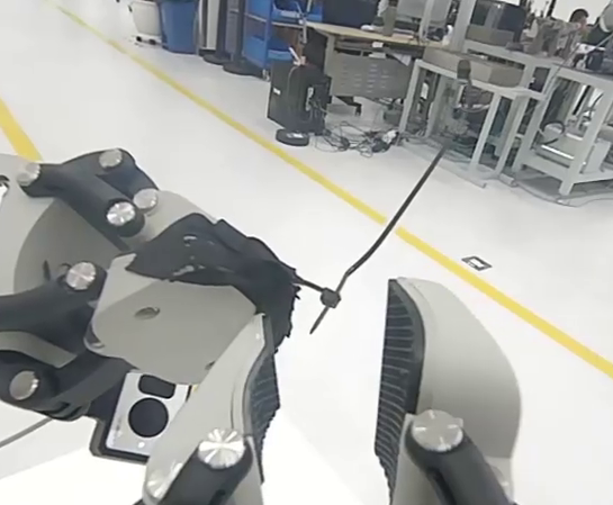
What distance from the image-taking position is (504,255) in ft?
8.787

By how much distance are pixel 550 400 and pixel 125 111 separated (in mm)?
3252

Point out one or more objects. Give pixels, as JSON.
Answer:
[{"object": "black zip tie", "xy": [418, 187]}]

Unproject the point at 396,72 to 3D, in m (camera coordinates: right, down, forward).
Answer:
(0.735, -1.399, 4.193)

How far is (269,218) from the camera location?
262.2 cm

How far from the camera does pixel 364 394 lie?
1596 mm

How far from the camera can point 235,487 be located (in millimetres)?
76

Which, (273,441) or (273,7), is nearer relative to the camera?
(273,441)

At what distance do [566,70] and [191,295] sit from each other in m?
3.880

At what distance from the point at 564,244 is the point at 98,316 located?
3.215 m

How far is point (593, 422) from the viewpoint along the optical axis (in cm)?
163.8

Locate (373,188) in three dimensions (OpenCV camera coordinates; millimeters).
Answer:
(436, -375, 3236)

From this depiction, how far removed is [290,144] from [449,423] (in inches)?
146.26

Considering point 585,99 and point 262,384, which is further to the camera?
point 585,99

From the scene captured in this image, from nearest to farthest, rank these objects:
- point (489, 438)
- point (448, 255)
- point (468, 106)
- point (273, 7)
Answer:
point (489, 438) → point (448, 255) → point (468, 106) → point (273, 7)

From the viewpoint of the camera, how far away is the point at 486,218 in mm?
3072

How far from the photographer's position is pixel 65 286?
0.433ft

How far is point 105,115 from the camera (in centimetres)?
352.5
